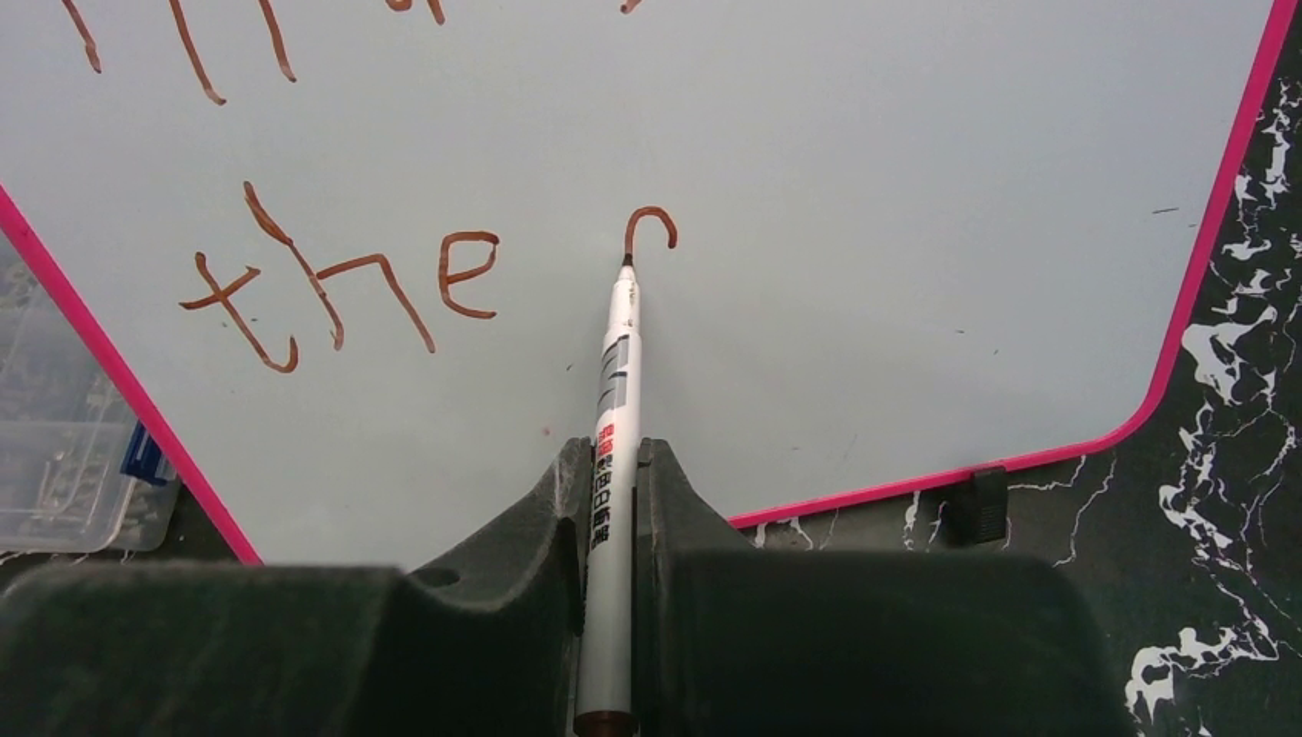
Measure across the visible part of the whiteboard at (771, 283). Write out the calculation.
Actual span ≈ 35.3 cm
Edge pixels: (45, 283), (1195, 283)
Span in the image = 1195 - 45 = 1150 px
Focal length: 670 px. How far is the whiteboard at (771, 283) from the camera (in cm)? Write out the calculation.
Distance from the camera = focal length × actual span / span in the image = 670 × 35.3 / 1150 = 20.6 cm
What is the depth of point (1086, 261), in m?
0.22
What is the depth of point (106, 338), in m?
0.19
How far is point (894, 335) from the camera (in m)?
0.22
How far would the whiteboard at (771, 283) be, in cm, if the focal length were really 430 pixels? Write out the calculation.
Distance from the camera = focal length × actual span / span in the image = 430 × 35.3 / 1150 = 13.2 cm
